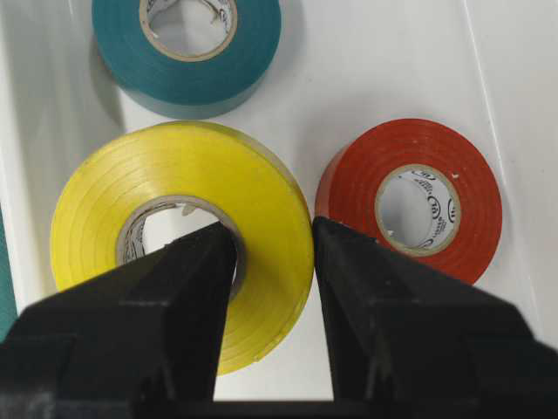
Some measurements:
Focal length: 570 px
Please tell me the depth of the spot at pixel (513, 308) as seen from the camera.
a. 5 cm
b. 8 cm
b.
How far do you reckon the spot at pixel (513, 308) is from the spot at pixel (418, 180)?
a. 28 cm
b. 51 cm
c. 16 cm
c.
how about the spot at pixel (486, 198), is it farther than 50 cm from the camera
a. No
b. Yes
a.
